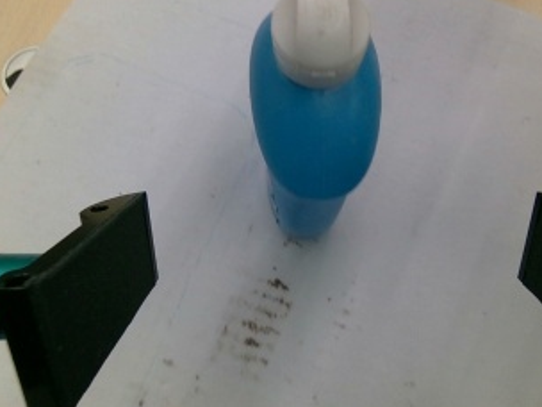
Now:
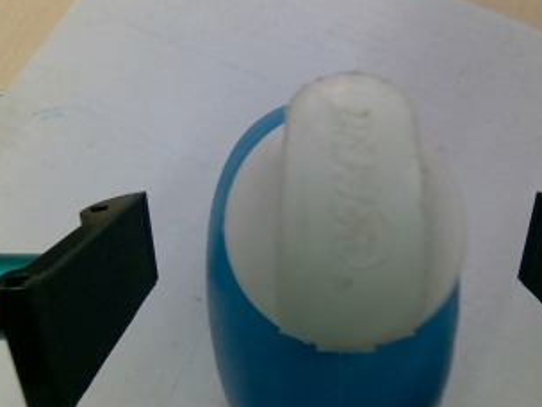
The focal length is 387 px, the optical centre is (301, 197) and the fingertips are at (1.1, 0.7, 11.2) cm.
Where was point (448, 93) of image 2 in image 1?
[398, 38]
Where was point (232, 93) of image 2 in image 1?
[229, 41]
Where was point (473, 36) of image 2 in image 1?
out of view
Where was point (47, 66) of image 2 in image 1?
[75, 23]
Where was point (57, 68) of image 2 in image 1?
[84, 24]
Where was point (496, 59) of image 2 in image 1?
[434, 11]
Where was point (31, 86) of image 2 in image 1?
[63, 39]
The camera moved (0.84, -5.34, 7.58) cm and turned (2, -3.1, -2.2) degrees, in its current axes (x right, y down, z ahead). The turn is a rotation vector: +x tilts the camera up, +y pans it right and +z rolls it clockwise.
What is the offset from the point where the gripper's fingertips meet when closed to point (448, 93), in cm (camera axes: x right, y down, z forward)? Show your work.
Same point in image 1: (398, 38)
Lens distortion: small
Without the rotation = (398, 38) rotated by (-2, 3.1, 2.2) degrees = (425, 55)
Parallax in y = 55 - 93 = -38 px
Pixels from centre = 55 - 197 = -142 px
Depth = (focal length · move down - pixels from centre · move ahead) / parallax = (387 · (-5.34) - (-142) · 7.58) / (-38) = (-2066.58 - (-1076.36)) / (-38) = -990.22 / (-38) = 26.1 cm
Right of the camera = (x - centre x) · depth / focal length = (448 - 301) · 26.1 / 387 = 9.9 cm
Down from the camera = (y - centre y) · depth / focal length = (93 - 197) · 26.1 / 387 = -7.0 cm
Offset = (right, down, depth) - fingertips = (9.9, -7.0, 26.1) - (1.1, 0.7, 11.2) = (8.8, -7.7, 14.9) cm
Between the fingers? no
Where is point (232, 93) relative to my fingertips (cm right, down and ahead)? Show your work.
Same point in image 1: (229, 41)
Lens distortion: small
Without the rotation = (229, 41) rotated by (-2, 3.1, 2.2) degrees = (257, 55)
Parallax in y = 55 - 93 = -38 px
Pixels from centre = 55 - 197 = -142 px
Depth = (focal length · move down - pixels from centre · move ahead) / parallax = (387 · (-5.34) - (-142) · 7.58) / (-38) = (-2066.58 - (-1076.36)) / (-38) = -990.22 / (-38) = 26.1 cm
Right of the camera = (x - centre x) · depth / focal length = (232 - 301) · 26.1 / 387 = -4.7 cm
Down from the camera = (y - centre y) · depth / focal length = (93 - 197) · 26.1 / 387 = -7.0 cm
Offset = (right, down, depth) - fingertips = (-4.7, -7.0, 26.1) - (1.1, 0.7, 11.2) = (-5.8, -7.7, 14.9) cm
Between the fingers? no
